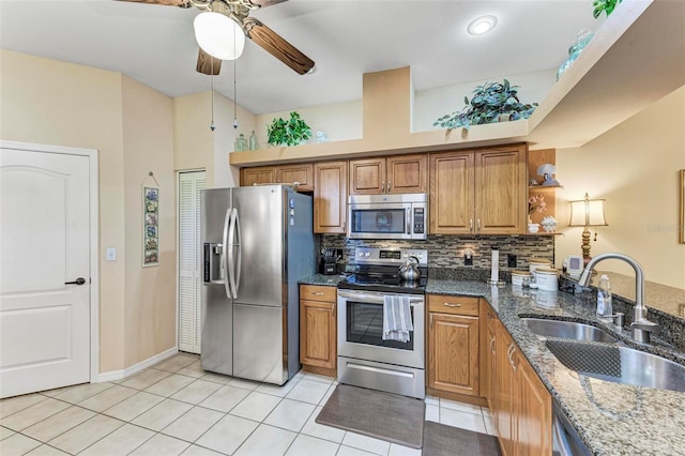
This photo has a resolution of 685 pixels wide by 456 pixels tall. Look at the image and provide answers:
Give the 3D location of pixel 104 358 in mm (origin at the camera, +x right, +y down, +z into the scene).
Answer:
(-2284, 1247, 2613)

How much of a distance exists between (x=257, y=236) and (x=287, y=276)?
474 mm

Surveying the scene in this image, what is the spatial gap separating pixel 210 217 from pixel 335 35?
1.96m

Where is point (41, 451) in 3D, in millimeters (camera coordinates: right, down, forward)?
(-1968, 1457, 1779)

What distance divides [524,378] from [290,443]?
1529 mm

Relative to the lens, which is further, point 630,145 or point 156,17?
point 630,145

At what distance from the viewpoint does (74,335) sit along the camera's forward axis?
2.52 m

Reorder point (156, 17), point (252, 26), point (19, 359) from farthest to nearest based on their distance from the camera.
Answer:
point (19, 359), point (156, 17), point (252, 26)

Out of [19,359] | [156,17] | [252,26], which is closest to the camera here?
[252,26]

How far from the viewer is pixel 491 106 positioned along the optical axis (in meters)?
2.40

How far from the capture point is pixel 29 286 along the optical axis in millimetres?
2393

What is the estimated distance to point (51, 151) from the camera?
2.45 m

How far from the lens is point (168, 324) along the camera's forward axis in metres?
3.11

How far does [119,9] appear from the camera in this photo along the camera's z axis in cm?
187

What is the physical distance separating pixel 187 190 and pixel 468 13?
125 inches

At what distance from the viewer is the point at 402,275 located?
268 centimetres

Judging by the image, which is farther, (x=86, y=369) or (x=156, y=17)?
(x=86, y=369)

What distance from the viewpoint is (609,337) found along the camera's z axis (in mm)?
1429

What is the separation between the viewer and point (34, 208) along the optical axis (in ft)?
7.88

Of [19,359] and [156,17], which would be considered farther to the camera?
[19,359]

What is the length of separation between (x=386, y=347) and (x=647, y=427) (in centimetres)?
181

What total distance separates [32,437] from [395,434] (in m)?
2.53

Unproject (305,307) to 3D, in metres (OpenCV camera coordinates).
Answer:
(-0.37, 0.80, 2.72)
